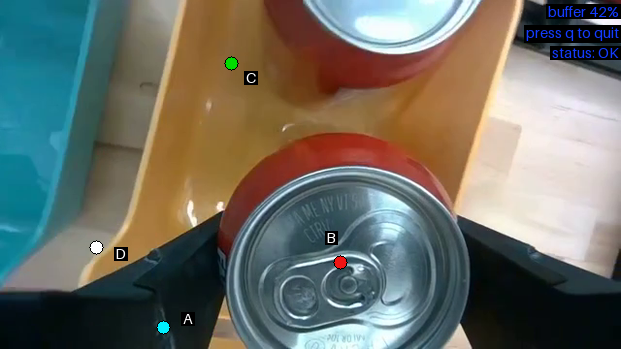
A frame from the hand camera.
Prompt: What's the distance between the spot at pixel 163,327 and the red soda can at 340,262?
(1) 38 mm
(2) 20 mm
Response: 1

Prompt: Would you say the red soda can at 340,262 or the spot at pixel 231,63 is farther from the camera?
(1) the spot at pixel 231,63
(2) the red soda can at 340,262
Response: 1

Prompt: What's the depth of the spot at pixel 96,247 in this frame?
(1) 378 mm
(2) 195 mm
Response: 2

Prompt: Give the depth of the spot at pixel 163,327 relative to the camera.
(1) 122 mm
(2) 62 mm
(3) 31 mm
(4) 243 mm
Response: 2

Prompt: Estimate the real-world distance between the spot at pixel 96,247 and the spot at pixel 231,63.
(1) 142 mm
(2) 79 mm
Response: 1

